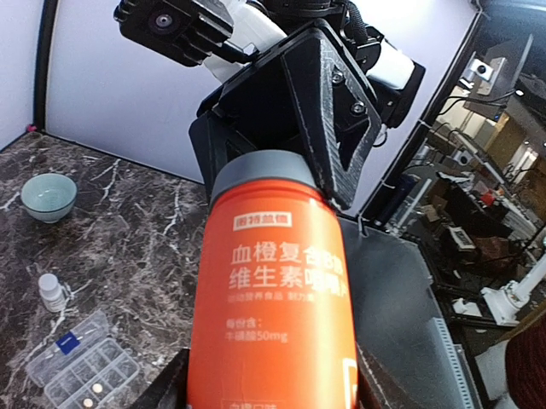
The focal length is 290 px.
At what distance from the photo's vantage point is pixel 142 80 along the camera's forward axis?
0.63m

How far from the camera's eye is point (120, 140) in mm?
720

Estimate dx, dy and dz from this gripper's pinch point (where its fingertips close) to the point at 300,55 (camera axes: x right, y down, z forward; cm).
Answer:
(1.3, -12.3, 2.9)

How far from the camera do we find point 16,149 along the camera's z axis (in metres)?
0.53

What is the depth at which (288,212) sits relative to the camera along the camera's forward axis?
0.09m

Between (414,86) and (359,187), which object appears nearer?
(414,86)

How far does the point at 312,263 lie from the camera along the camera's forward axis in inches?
3.15

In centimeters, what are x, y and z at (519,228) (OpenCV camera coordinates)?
(349.5, 31.5, 298.2)

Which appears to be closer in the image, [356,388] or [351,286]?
[356,388]

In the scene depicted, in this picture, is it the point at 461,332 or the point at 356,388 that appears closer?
the point at 356,388

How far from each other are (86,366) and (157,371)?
0.34 m

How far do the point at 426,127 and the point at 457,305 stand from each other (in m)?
0.53

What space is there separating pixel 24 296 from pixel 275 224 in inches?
18.05

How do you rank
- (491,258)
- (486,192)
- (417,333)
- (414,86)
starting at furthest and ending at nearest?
(486,192) → (491,258) → (417,333) → (414,86)

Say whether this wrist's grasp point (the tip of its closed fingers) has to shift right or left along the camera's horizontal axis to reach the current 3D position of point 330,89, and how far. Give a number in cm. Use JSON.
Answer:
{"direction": "right", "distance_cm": 2.5}

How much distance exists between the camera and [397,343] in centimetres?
53.7

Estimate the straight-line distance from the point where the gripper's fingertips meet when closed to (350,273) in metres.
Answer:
0.62

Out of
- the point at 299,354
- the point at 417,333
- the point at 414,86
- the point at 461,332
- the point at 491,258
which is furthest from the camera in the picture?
the point at 491,258

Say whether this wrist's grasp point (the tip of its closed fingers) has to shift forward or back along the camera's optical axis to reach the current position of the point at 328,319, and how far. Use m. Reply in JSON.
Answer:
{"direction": "back", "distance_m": 0.021}

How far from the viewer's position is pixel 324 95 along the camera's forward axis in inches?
4.44

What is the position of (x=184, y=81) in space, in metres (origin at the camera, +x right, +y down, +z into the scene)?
(-0.194, -0.297, 0.637)

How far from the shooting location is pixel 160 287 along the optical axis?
17.84 inches

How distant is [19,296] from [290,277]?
1.533 feet

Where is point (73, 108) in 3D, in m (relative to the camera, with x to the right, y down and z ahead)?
(-0.532, -0.270, 0.659)

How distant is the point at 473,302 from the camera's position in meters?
0.76

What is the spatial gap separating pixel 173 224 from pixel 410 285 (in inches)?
24.92

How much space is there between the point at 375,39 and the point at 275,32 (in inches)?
6.31
